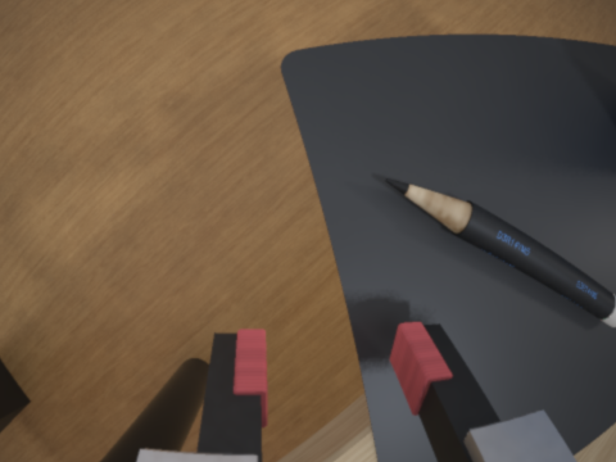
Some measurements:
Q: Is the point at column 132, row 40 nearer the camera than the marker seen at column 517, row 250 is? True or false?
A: False.
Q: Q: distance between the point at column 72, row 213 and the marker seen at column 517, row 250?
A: 97.4 cm.
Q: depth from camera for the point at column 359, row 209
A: 12.7 cm.
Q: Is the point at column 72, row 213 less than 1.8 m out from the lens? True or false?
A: True.
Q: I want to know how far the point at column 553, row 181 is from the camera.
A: 13.9 cm.
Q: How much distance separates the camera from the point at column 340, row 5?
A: 93.6 cm.
